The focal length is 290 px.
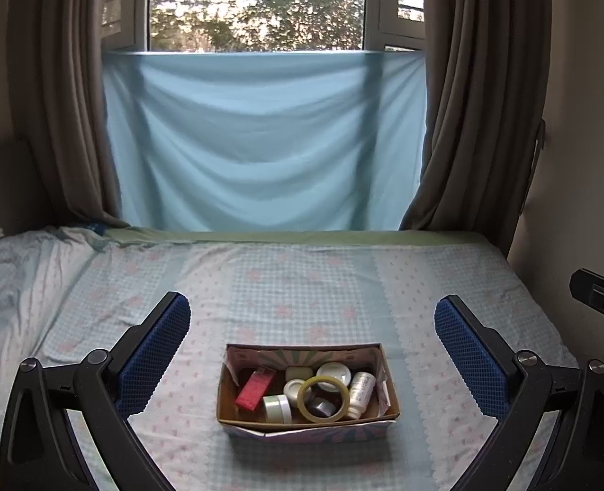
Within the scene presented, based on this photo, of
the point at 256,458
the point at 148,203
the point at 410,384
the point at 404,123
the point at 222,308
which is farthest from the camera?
the point at 148,203

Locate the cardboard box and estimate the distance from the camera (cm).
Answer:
(309, 425), 41.9 cm

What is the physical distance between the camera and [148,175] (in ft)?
3.628

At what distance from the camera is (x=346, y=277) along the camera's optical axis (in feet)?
2.750

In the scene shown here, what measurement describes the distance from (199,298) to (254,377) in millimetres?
309

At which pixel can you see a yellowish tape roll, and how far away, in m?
(324,398), 0.518 m

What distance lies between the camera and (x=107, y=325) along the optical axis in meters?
0.651

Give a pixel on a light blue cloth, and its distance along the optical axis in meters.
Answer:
[262, 141], 1.035 meters

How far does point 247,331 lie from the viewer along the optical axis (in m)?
0.686

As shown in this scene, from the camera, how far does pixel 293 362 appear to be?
57.4cm

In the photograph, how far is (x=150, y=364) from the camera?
81 mm

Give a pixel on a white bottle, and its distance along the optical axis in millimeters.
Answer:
(361,395), 511 millimeters

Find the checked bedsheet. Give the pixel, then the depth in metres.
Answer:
[295, 293], 0.793 metres

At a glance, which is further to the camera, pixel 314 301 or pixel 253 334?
pixel 314 301

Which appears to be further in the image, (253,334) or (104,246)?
(104,246)

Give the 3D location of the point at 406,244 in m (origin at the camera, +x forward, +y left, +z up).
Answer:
(0.944, -0.351, -0.002)

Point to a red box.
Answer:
(256, 390)

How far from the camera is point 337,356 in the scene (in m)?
0.565

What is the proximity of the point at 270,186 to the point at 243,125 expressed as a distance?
0.265 meters

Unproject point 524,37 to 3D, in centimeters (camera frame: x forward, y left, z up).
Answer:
(57.2, -75.4, 67.7)

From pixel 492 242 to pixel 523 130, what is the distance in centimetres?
48.4

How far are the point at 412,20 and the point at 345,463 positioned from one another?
1291mm

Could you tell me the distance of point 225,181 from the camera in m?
1.127
